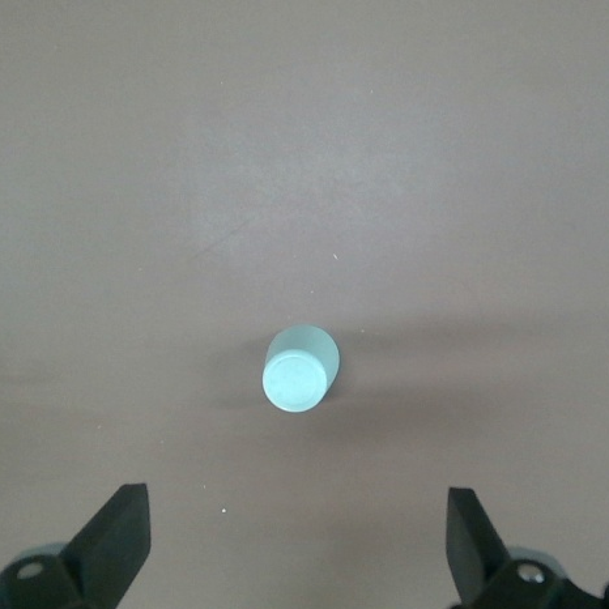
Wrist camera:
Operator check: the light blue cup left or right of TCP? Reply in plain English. I'm going with left.
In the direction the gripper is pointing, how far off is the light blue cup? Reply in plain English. Still 0.269 meters.
